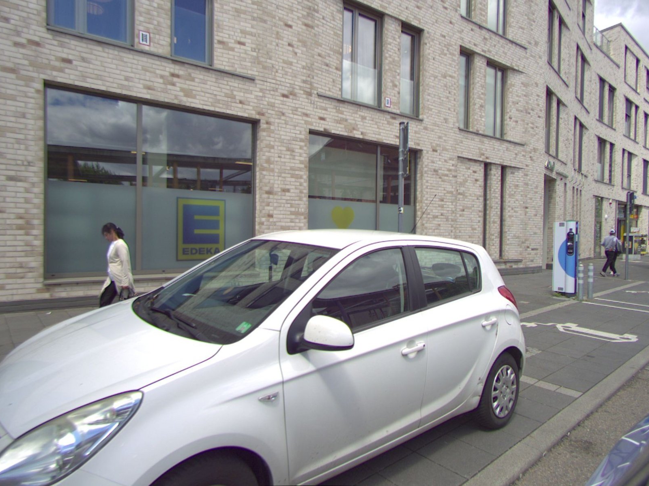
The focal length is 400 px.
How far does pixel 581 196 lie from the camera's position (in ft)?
68.3

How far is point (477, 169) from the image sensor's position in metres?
13.3

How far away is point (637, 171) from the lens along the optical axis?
2919 cm

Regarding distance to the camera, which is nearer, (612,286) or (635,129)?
(612,286)

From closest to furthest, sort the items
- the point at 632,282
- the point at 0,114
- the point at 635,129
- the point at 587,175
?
the point at 0,114
the point at 632,282
the point at 587,175
the point at 635,129

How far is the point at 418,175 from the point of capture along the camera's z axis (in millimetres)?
11878

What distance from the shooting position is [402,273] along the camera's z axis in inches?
148

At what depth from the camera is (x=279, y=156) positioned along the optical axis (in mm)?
9010

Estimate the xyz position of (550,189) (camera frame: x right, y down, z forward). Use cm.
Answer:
(974, -223, 1771)

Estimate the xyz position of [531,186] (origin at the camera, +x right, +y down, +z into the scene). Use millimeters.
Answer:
(7614, -1993, 15079)

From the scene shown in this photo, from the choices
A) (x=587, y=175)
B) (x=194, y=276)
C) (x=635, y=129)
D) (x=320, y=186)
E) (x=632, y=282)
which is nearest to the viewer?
(x=194, y=276)

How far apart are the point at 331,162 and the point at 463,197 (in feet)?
16.2

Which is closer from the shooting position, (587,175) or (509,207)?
(509,207)

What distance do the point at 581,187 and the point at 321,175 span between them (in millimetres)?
16799

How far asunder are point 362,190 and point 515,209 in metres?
6.76

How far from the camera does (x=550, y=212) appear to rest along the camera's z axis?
17.7 metres

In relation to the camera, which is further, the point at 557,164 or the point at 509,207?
the point at 557,164

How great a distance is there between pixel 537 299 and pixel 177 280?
341 inches

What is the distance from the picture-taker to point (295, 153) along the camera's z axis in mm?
9219

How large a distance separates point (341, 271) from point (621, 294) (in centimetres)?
1021

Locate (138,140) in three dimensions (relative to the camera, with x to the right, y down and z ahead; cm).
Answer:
(-354, -187, 750)

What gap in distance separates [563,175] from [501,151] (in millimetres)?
5664

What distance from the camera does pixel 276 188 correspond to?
902 centimetres
